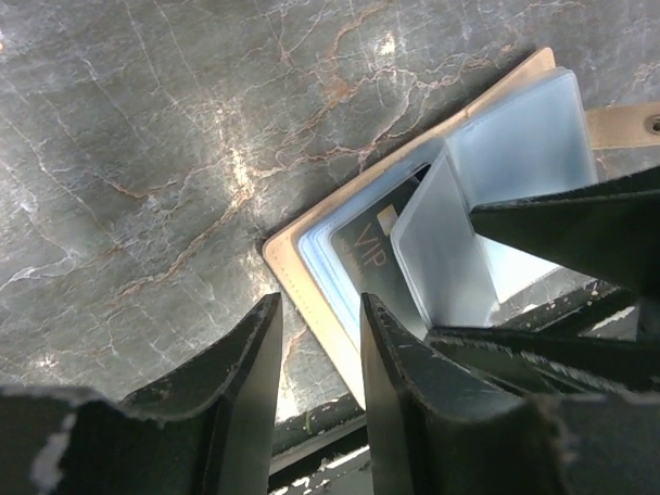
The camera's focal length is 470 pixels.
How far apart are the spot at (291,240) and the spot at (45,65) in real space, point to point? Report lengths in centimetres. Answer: It's about 9.4 cm.
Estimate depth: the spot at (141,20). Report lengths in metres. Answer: Estimated at 0.139 m.
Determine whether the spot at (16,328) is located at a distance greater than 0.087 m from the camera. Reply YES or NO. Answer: YES
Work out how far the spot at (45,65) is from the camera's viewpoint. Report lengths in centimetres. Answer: 13.1 cm, roughly.
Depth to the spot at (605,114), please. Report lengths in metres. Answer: 0.214 m from the camera.
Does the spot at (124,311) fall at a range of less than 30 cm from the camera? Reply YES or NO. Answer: YES
